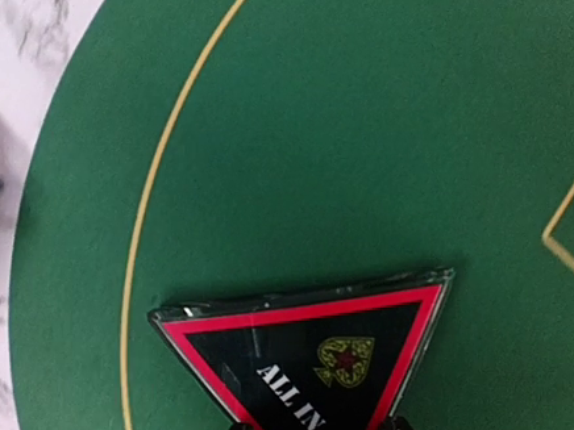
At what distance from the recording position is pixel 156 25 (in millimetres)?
110

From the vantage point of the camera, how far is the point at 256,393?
0.319 ft

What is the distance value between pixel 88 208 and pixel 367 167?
70mm

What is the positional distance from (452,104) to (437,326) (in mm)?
54

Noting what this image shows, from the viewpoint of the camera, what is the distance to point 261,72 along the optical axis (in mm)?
107

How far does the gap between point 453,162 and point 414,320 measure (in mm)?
38

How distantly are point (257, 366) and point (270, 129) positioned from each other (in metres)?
0.055

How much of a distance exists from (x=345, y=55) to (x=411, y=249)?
4.9 cm

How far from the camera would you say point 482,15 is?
103mm

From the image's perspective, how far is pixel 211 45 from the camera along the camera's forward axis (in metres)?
0.108

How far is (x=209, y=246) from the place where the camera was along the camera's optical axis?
0.348 ft

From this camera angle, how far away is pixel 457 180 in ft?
0.336

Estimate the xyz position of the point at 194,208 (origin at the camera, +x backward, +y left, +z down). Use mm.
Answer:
(-107, 22, -2)

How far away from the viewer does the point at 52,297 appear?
10.9 cm

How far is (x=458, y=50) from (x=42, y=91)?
11.3cm

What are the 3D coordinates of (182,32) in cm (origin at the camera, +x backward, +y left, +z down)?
(-10.9, 2.7, -4.7)

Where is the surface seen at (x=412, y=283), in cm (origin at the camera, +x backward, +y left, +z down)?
(-9.8, -2.8, 1.5)

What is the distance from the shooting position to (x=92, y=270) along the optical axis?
4.26 inches
